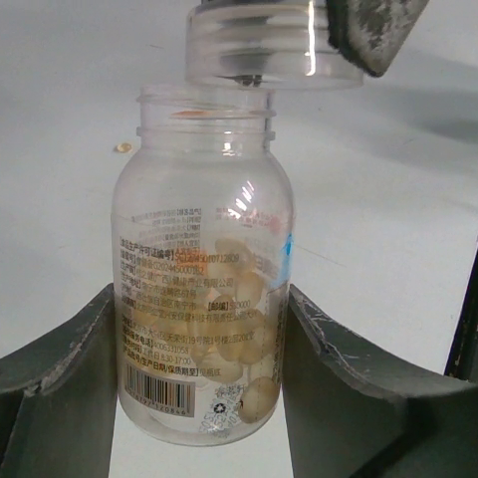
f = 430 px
(1) Grasp planning: width of the vial near (203,196)?
Solution: 4.6 centimetres
(2) Tell me the distance from the viewpoint to the vial near (203,196).
Solution: 9.9 centimetres
(3) What's the span of the vial near (203,196) along its longest direction?
Solution: 8.9 centimetres
